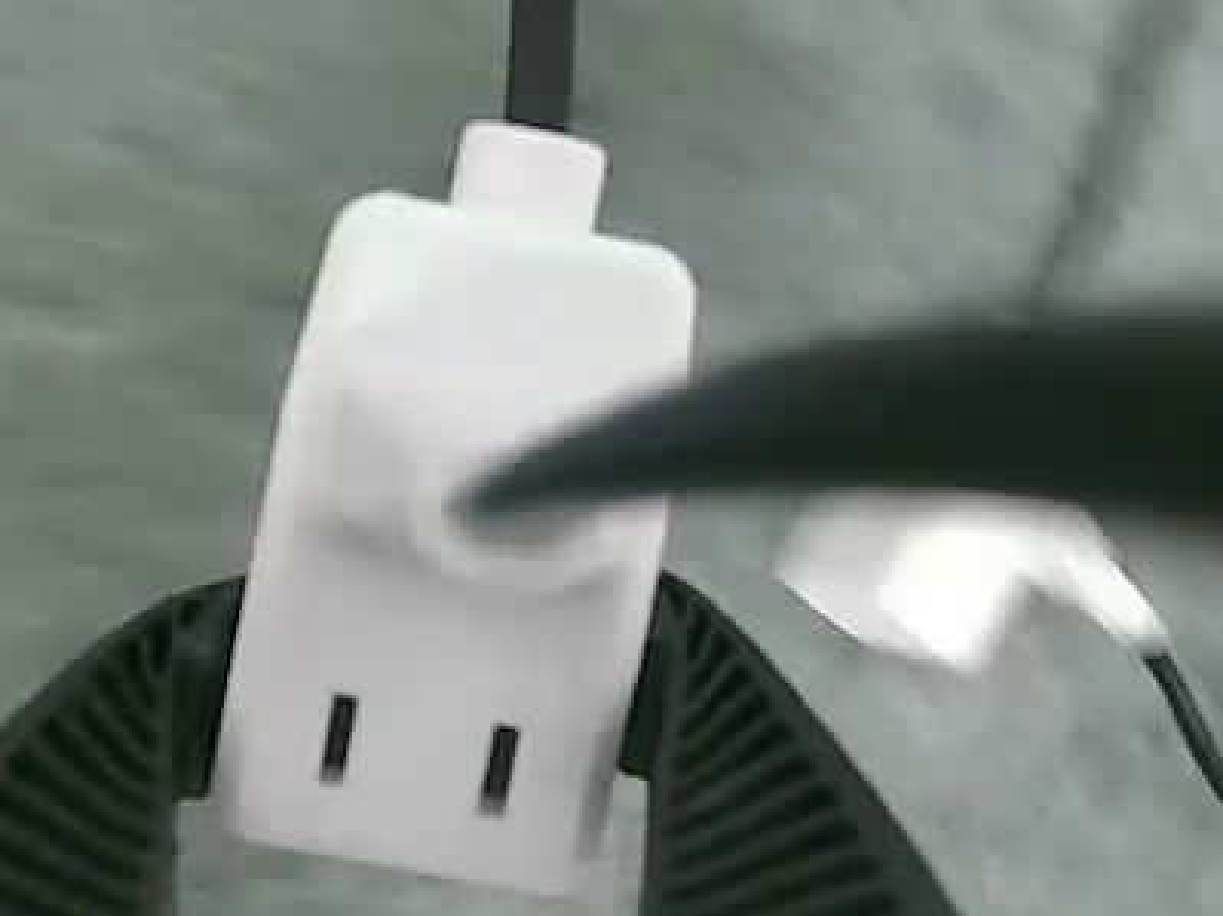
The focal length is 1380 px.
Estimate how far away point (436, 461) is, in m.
0.110
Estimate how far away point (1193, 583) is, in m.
0.260
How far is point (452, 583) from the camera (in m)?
0.114
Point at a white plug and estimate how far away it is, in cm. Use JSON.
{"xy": [436, 672], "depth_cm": 11.4}
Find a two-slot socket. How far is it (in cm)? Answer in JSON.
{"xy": [338, 733], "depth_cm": 11.4}
